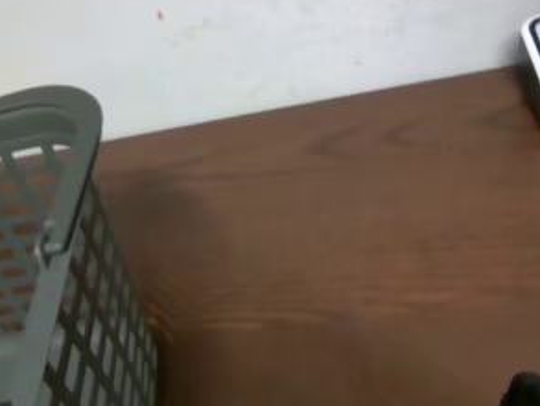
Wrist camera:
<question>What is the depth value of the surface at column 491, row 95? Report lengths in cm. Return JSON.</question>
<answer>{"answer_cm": 74.9}</answer>
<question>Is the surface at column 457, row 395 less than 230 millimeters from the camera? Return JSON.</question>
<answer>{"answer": false}</answer>
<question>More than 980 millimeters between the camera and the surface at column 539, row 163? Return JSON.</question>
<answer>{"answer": false}</answer>
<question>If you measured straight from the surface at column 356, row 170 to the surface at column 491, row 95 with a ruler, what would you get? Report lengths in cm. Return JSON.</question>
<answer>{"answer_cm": 19.6}</answer>
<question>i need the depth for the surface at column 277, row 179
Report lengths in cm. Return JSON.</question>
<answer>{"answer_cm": 71.9}</answer>
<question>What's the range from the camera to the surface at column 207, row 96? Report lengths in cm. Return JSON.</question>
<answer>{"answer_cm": 80.6}</answer>
